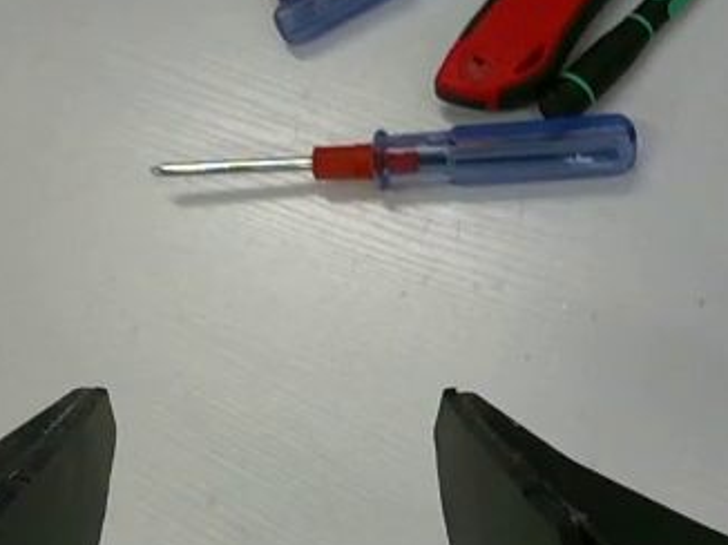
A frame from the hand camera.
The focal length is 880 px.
<question>Between the point at (12, 141) and the blue-handled screwdriver located at (454, 159), what's closest to the camera?</question>
<answer>blue-handled screwdriver located at (454, 159)</answer>
<question>need distance the point at (12, 141) to the blue-handled screwdriver located at (454, 159)
Report lengths in centimetres. Number only.</question>
<answer>20.2</answer>
<question>Does the point at (318, 532) or the point at (219, 108) sit farther from the camera?</question>
<answer>point at (219, 108)</answer>
